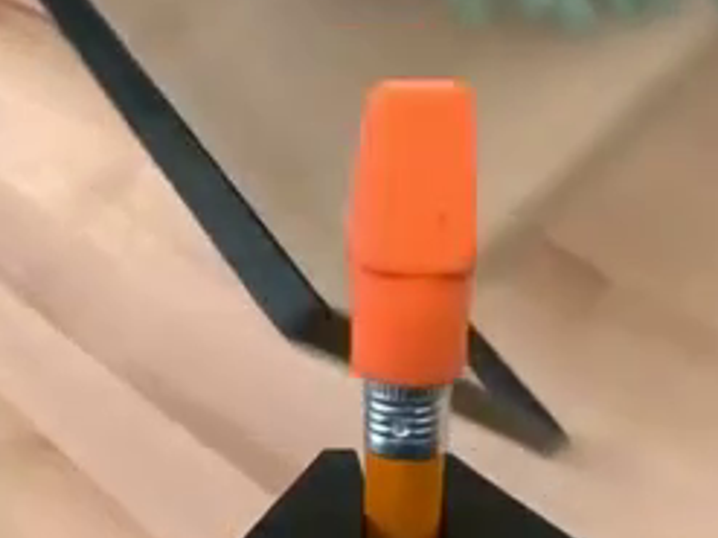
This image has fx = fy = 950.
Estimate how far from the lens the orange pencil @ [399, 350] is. That's 8.5 centimetres.
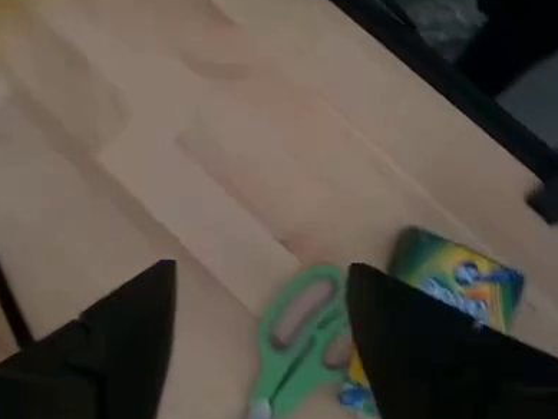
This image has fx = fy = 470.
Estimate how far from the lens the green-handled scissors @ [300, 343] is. That's 29.8 centimetres.
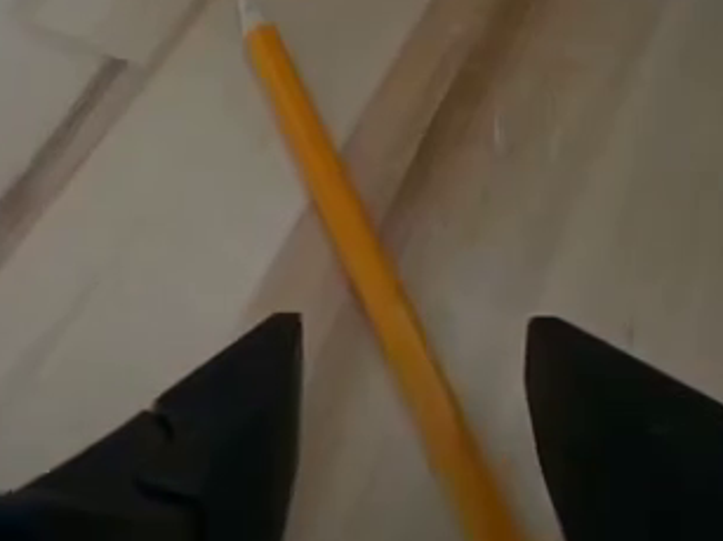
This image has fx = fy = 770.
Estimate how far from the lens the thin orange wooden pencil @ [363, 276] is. That's 13.6 centimetres.
